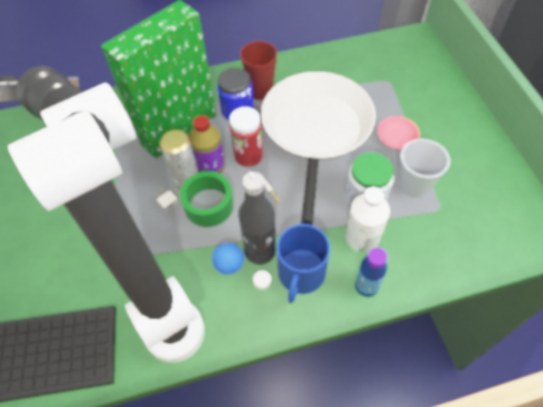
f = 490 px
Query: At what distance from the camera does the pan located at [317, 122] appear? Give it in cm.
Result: about 107cm
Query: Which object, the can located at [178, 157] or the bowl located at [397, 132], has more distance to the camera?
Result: the bowl
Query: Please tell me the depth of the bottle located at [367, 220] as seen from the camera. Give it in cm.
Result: about 81cm
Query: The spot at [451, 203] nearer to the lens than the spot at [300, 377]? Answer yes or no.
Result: yes
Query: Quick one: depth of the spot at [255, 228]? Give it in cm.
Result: about 78cm
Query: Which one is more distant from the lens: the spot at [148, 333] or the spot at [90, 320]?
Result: the spot at [90, 320]
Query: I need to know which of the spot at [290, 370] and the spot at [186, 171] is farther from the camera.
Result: the spot at [290, 370]
